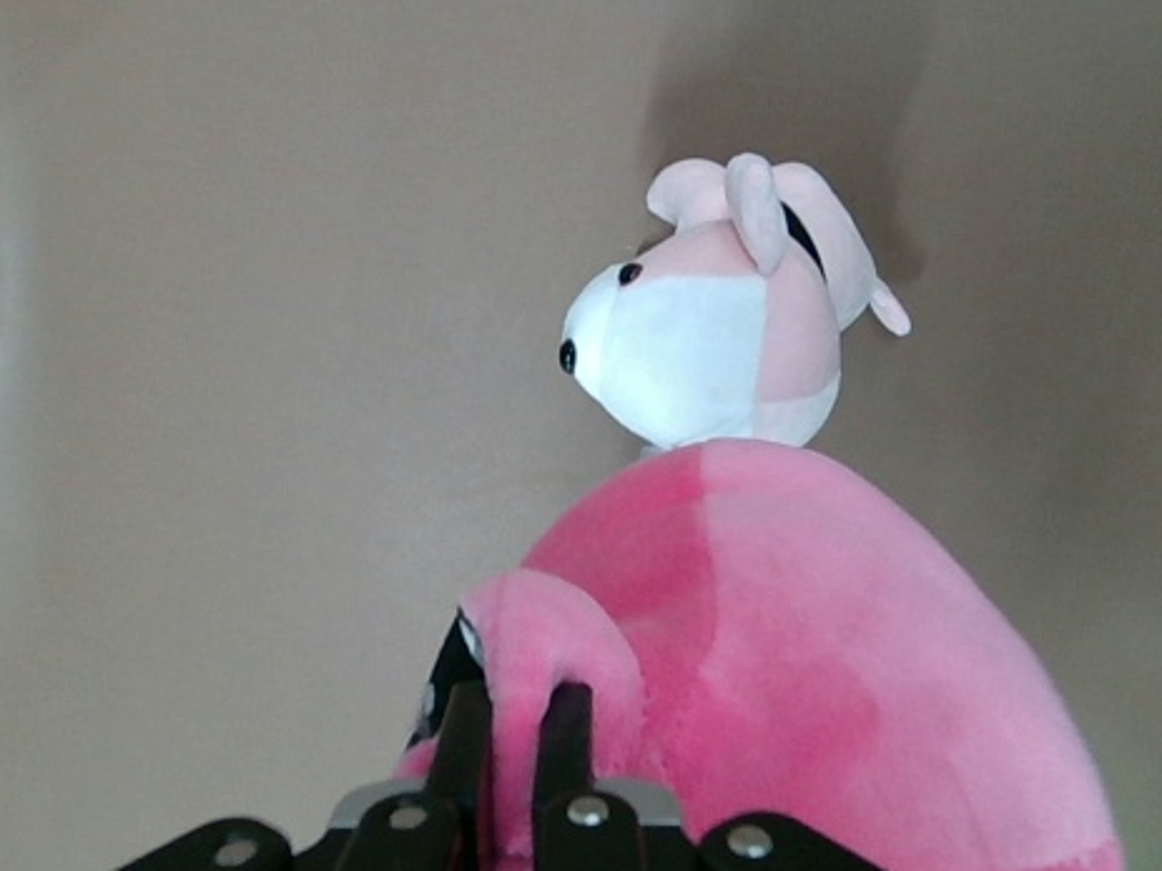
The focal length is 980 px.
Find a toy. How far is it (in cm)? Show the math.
Location: (711, 337)
Endpoints: (661, 244), (833, 402)
Apparent span = sqrt((833 - 661)^2 + (402 - 244)^2) = 234 px
Actual span ≈ 9.5 cm
Distance = focal length * actual span / apparent span = 980 * 9.5 / 234 = 39.8 cm
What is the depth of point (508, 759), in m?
0.140
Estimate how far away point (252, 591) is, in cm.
65.2
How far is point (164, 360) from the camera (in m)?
0.575
